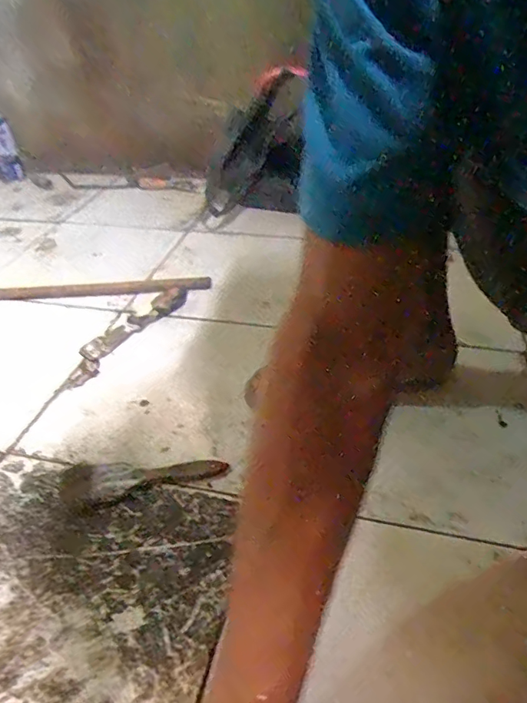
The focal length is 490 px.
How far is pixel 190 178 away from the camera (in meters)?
1.281

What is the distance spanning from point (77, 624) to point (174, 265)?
62.1cm

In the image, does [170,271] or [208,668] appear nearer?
[208,668]

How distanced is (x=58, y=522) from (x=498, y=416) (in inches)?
19.49

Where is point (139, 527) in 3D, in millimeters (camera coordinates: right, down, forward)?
(-123, 175, 485)

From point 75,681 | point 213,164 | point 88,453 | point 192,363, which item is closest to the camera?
point 75,681

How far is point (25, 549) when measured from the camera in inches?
18.51

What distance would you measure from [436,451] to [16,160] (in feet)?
4.260

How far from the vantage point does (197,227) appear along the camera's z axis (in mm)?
1025

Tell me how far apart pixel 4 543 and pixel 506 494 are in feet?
1.660

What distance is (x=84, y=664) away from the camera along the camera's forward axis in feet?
1.284

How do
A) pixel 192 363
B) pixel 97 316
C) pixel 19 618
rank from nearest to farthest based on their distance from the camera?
pixel 19 618
pixel 192 363
pixel 97 316

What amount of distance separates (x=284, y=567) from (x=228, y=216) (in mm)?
761

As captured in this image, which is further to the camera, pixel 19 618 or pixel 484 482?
pixel 484 482

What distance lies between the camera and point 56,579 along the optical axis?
0.446 metres

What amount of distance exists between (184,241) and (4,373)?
1.370 feet

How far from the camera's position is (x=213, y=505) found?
0.502 m

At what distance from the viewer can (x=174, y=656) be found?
395mm

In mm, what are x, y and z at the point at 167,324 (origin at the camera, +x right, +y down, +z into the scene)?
(-150, -42, 762)

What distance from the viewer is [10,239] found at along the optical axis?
1.067 meters

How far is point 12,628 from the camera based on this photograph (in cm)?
41.5

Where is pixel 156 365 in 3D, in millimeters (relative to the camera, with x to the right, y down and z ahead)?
(-151, 19, 688)
